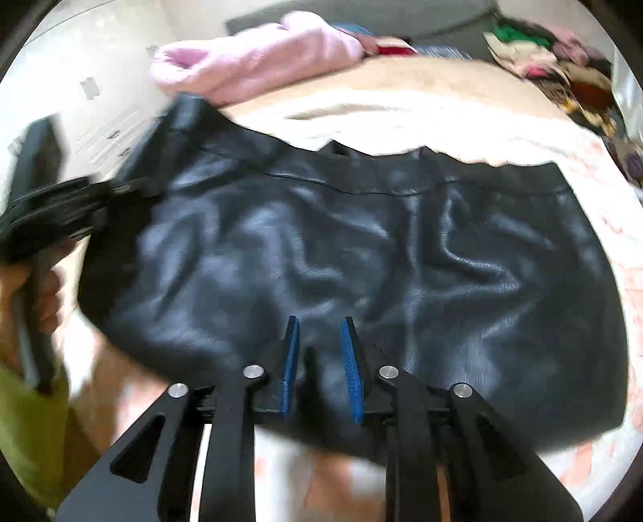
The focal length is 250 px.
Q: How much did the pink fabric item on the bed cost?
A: The photo doesn't show its price, so I can't tell.
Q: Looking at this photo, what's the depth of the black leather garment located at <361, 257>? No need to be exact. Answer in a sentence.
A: The black leather garment located at <361, 257> sits 152 mm from the camera.
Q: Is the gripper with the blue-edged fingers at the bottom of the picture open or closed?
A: It is open, with a gap between its two fingers.
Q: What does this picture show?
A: A black, shiny leather-like garment is held up over a bed by a gripper on the left, with another gripper's jaws in the foreground and a pink item and a pile of clothes in the background.
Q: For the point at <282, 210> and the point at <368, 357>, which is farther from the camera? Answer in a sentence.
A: Of the point at <282, 210> and the point at <368, 357>, the one farther from the camera is the point at <282, 210>.
